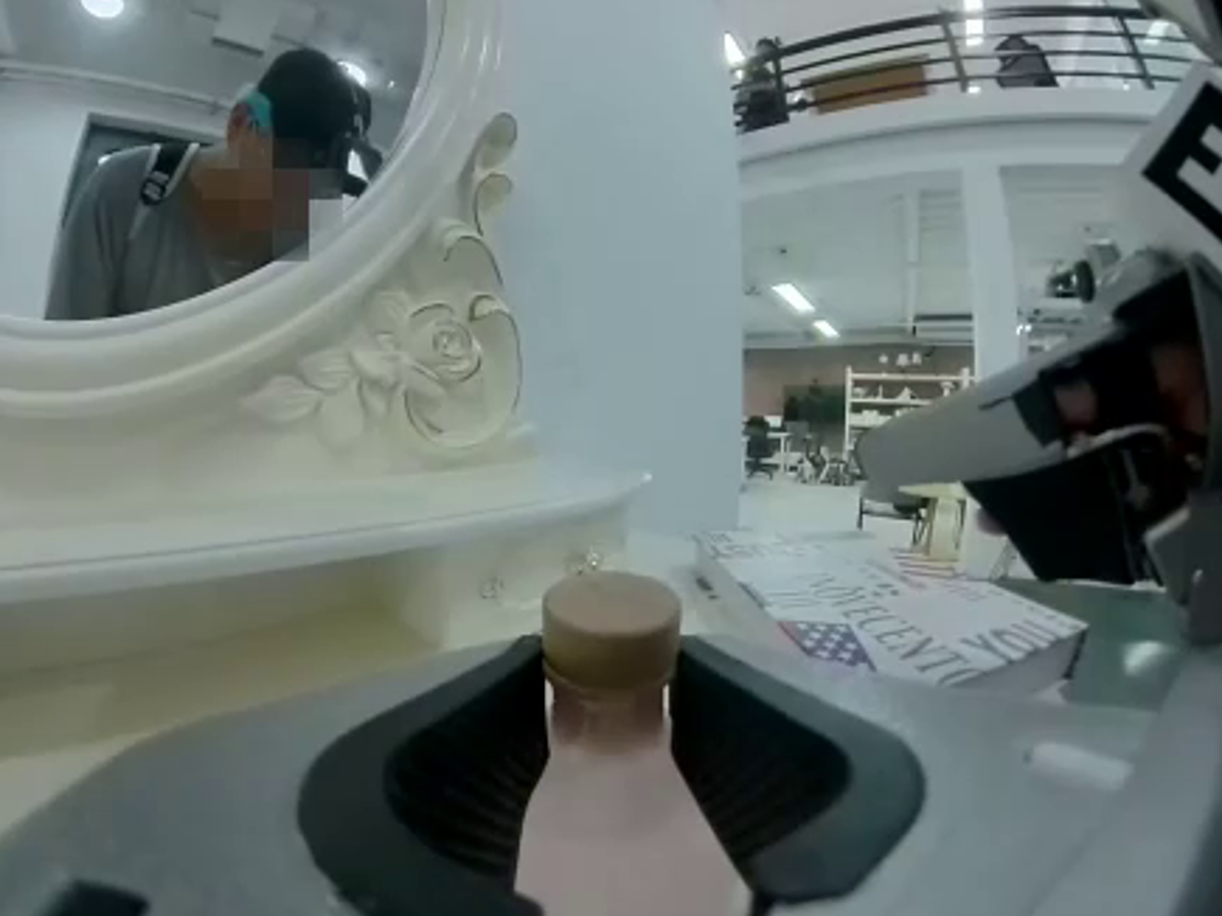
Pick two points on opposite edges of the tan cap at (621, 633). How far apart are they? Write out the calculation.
Physical size ≈ 3.3 cm
Edge pixels: (543, 633), (678, 633)
Size in the image = 678 − 543 = 135 px
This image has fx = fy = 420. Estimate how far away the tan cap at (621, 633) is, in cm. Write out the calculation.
Depth = focal length × physical size / size in the image = 420 × 3.3 / 135 = 10.3 cm
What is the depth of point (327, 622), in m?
0.225
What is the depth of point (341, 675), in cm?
18.9
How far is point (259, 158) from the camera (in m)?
0.208
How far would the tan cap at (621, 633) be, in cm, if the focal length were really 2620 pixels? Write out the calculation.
Depth = focal length × physical size / size in the image = 2620 × 3.3 / 135 = 64.0 cm
